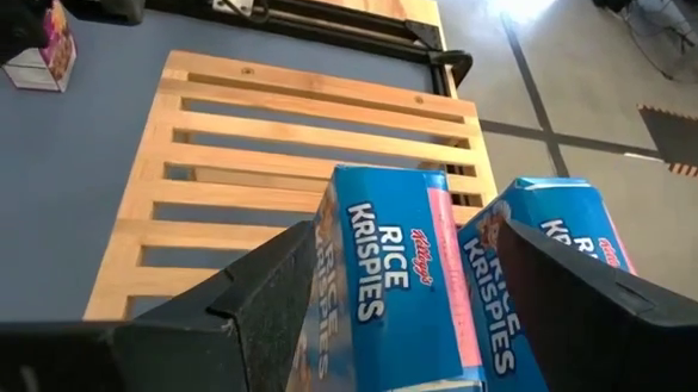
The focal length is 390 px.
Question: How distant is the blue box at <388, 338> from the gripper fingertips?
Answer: 2.7 centimeters

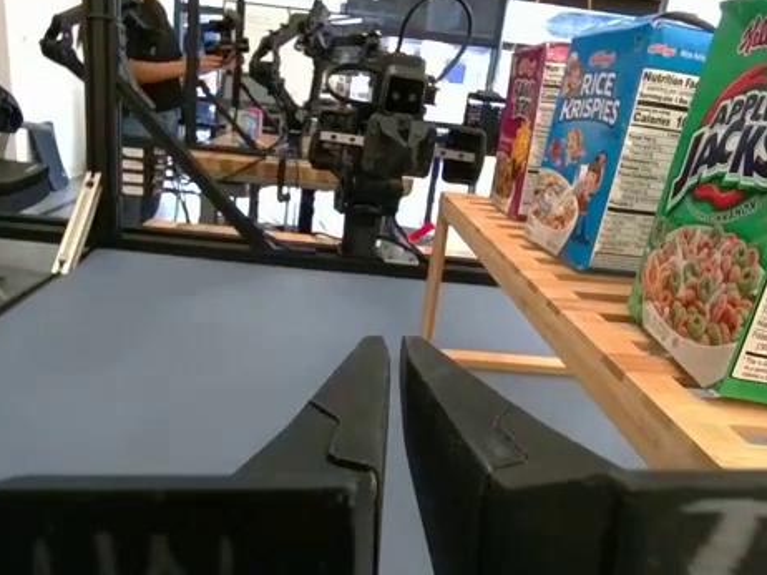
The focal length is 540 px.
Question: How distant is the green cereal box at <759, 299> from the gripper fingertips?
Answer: 12.7 centimeters

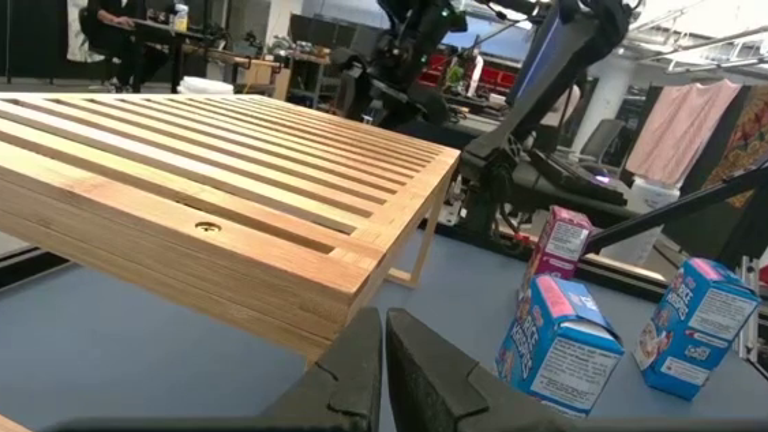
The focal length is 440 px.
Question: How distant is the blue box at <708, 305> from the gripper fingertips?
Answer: 43.6 centimeters

